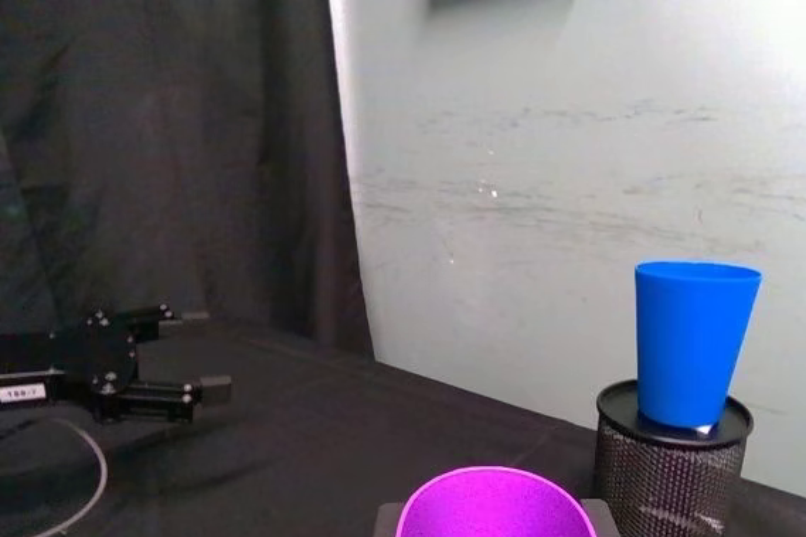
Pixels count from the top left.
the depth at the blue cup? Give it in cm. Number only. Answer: 27.1
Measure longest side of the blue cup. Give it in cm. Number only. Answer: 9.5
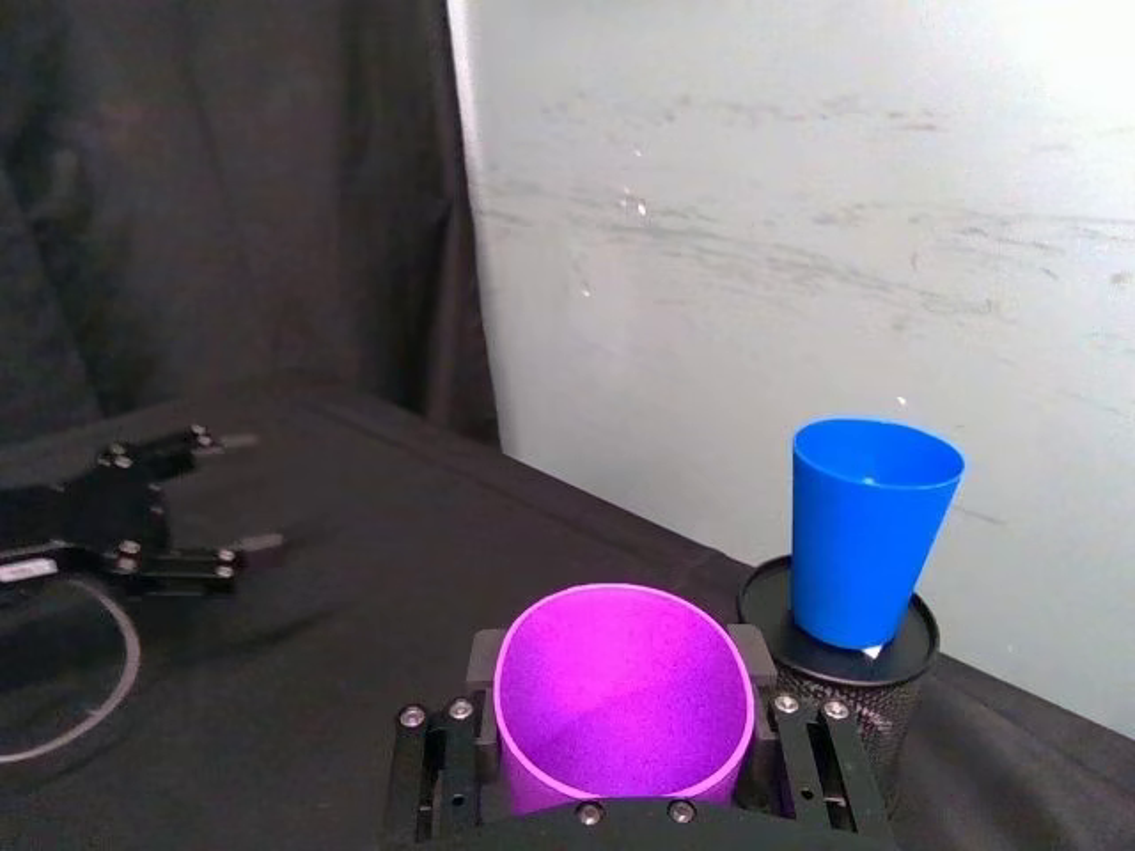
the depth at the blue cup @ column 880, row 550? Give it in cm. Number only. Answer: 25.8
